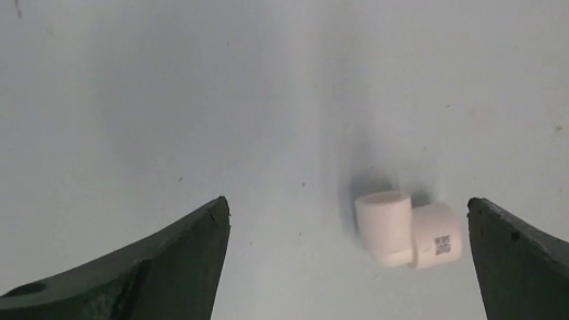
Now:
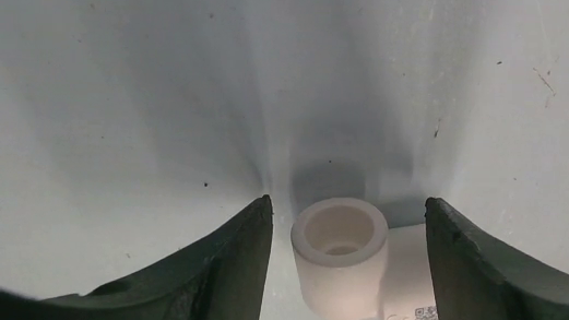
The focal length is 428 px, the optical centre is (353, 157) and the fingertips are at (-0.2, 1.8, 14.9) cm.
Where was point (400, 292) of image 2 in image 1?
[423, 228]
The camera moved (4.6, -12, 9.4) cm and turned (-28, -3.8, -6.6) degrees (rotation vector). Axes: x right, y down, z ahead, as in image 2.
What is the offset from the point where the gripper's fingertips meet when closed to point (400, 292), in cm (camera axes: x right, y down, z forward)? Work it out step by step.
Match in image 1: (423, 228)
Lens distortion: small
Without the rotation = (423, 228) rotated by (28, 3.8, 6.6) degrees = (460, 23)
Parallax in y = 23 - 292 = -269 px
Pixels from centre = 23 - 157 = -134 px
Depth = (focal length * move down - pixels from centre * move ahead) / parallax = (428 * (-12) - (-134) * 9.4) / (-269) = (-5136 - (-1259.6)) / (-269) = -3876.4 / (-269) = 14.4 cm
Right of the camera = (x - centre x) * depth / focal length = (400 - 353) * 14.4 / 428 = 1.6 cm
Down from the camera = (y - centre y) * depth / focal length = (292 - 157) * 14.4 / 428 = 4.5 cm
Offset = (right, down, depth) - fingertips = (1.6, 4.5, 14.4) - (-0.2, 1.8, 14.9) = (1.8, 2.7, -0.5) cm
Is that point where the fingertips would close? maybe
